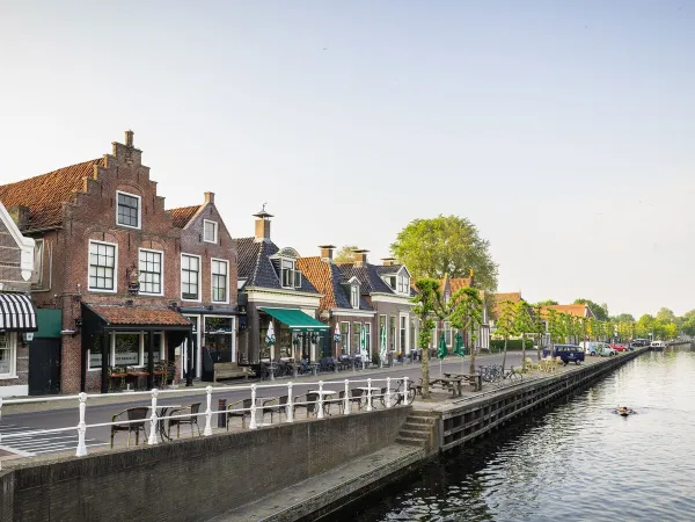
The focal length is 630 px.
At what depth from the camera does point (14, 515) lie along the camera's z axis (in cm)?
990

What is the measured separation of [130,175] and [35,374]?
10330 millimetres

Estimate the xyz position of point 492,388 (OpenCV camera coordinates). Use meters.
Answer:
(7.86, 6.86, 34.34)

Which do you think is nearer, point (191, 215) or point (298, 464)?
point (298, 464)

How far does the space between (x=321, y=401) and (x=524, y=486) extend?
7.42m

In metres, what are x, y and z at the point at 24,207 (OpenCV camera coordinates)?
(-15.06, -2.51, 29.62)

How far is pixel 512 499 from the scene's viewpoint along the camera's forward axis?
18969 mm

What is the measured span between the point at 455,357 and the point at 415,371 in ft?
86.0

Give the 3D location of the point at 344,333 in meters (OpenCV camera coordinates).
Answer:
(-0.23, 5.72, 50.16)

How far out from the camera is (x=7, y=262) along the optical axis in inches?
985

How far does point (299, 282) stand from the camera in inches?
1725

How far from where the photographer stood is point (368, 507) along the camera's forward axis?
17.5m

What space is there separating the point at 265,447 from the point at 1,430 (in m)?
7.49

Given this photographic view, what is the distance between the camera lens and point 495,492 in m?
19.7

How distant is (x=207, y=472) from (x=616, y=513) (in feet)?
37.8

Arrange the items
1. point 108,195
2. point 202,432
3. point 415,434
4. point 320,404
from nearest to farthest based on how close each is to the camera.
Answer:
point 202,432, point 320,404, point 415,434, point 108,195

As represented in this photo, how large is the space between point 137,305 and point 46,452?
18614mm

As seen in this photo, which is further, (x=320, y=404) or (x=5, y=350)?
(x=5, y=350)

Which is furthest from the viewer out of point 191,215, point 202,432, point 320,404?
point 191,215

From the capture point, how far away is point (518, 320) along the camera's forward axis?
56.9 metres

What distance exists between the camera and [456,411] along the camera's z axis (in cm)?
2508

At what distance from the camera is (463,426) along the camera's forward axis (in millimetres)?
25844

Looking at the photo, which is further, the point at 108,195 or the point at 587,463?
the point at 108,195
